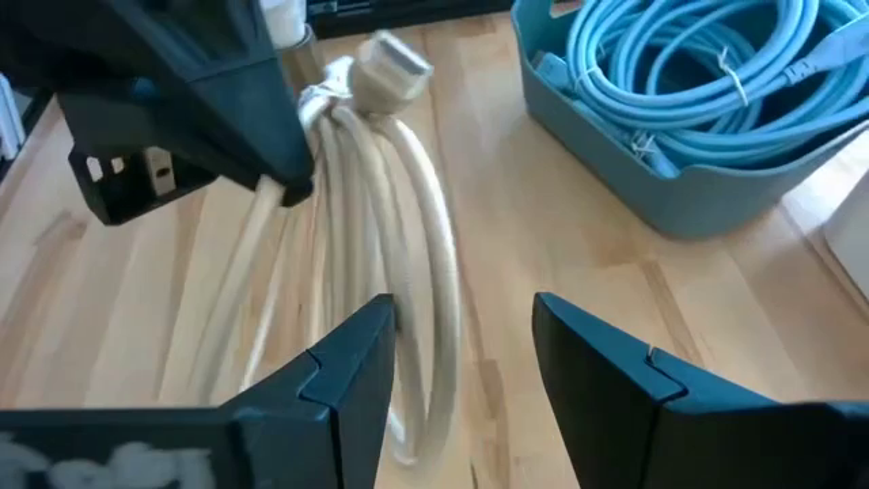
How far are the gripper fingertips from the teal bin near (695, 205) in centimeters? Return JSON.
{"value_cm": 20}

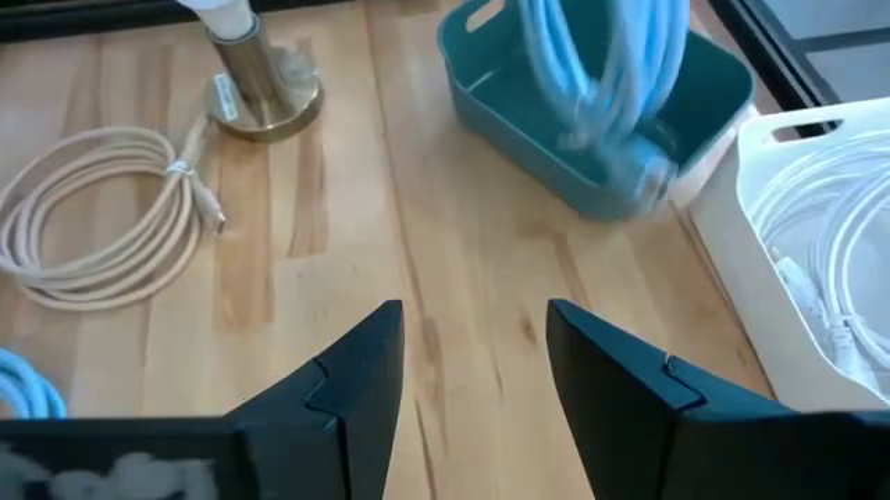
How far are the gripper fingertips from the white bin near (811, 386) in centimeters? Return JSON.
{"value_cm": 26}

